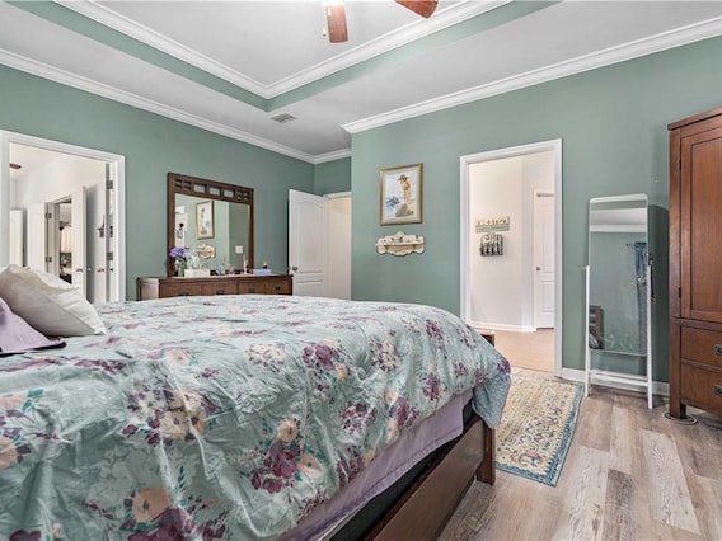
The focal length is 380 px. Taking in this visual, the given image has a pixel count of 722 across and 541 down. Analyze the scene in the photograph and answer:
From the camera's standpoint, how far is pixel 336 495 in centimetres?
89

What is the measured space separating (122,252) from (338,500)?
3788mm

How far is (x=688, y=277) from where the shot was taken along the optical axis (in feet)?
7.72

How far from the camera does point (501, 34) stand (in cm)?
277

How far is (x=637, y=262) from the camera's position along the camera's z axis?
2831 millimetres

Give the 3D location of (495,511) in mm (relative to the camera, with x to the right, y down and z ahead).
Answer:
(562, 1005, 1551)

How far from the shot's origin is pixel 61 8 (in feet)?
8.97

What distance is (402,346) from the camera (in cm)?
122

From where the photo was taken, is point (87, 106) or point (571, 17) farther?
point (87, 106)

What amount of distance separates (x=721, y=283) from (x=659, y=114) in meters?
1.45

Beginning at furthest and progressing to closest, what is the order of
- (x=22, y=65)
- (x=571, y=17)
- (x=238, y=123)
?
1. (x=238, y=123)
2. (x=22, y=65)
3. (x=571, y=17)

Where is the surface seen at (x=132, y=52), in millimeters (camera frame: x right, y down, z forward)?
(-1827, -1752, 3100)

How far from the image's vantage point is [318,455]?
0.85 metres

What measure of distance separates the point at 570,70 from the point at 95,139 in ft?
14.2

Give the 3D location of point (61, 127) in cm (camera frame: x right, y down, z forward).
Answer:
(-261, -125, 340)

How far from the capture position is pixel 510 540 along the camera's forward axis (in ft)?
4.55

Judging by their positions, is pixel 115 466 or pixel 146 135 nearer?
pixel 115 466

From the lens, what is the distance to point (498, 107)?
3.59 metres

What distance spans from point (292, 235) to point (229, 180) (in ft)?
3.50

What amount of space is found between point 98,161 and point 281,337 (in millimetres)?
4089

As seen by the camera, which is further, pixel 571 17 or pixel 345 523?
pixel 571 17

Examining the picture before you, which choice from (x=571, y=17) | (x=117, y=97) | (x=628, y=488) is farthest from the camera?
(x=117, y=97)

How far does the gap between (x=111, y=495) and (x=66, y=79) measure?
4.14 m
